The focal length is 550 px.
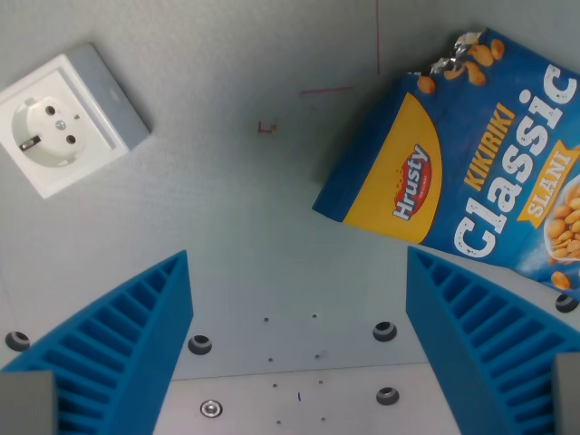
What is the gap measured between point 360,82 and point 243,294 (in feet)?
0.575

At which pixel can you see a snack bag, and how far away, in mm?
[471, 154], 344 mm

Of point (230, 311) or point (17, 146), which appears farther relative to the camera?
point (230, 311)

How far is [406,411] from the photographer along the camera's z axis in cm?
47.4

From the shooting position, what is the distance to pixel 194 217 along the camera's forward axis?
1.263 feet

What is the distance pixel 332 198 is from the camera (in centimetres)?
35.2

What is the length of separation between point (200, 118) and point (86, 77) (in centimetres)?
7.4

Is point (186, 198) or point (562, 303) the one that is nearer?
point (186, 198)

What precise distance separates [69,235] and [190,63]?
149 millimetres

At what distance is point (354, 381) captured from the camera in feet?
1.501

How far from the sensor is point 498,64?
31.9cm

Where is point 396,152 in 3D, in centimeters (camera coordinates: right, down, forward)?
(6.5, -4.8, 33.8)

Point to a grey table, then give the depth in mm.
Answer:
(244, 226), 389 mm

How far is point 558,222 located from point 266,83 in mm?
215

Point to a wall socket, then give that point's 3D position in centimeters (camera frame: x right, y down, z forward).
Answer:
(68, 118), at (-12.7, -6.4, 31.7)

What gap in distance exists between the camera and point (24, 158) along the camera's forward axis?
0.324 metres

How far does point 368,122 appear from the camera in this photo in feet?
1.136

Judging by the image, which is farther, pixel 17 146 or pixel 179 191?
pixel 179 191

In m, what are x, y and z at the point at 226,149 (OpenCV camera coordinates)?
(-0.043, -0.054, 0.364)

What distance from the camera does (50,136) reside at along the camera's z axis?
325mm
